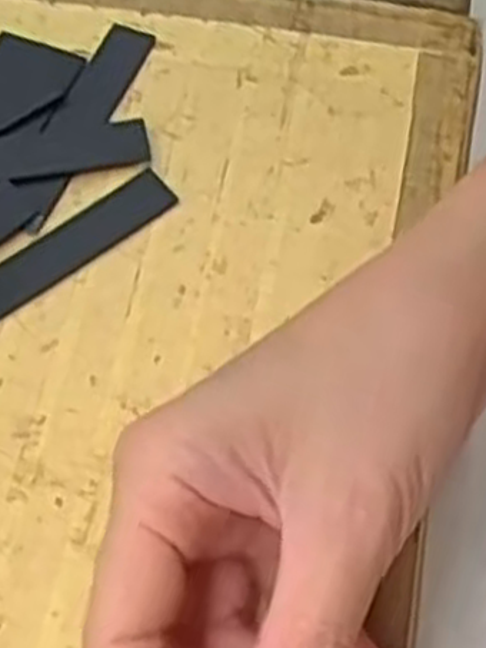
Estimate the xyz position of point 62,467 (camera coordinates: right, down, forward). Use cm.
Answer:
(-5.1, 4.1, 30.3)

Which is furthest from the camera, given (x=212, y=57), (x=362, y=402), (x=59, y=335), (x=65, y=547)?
(x=212, y=57)

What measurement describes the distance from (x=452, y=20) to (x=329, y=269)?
0.400 feet

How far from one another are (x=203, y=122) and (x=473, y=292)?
157 mm

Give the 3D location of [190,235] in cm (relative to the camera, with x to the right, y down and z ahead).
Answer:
(-1.7, -2.9, 34.2)

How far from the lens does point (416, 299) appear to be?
235mm

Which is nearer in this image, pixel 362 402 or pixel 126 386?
pixel 362 402

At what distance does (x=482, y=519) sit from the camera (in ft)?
0.99

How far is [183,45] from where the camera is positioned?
383 millimetres

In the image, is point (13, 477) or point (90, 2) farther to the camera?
point (90, 2)

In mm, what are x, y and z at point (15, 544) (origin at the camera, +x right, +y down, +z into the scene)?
(-62, 61, 292)

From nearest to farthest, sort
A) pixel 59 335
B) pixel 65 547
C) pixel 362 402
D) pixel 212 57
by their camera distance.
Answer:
pixel 362 402
pixel 65 547
pixel 59 335
pixel 212 57

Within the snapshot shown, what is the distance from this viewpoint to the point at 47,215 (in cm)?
34.7

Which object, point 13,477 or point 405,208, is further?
point 405,208

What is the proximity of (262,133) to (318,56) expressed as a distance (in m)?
0.04

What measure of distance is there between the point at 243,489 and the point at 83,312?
0.392ft

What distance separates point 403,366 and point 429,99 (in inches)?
6.73

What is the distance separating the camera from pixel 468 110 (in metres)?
0.37

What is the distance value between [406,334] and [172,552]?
70 mm

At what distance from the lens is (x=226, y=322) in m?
0.33

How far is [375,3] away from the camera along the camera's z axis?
1.291 feet

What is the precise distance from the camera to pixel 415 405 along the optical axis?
0.22 meters

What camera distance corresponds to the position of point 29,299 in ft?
1.09
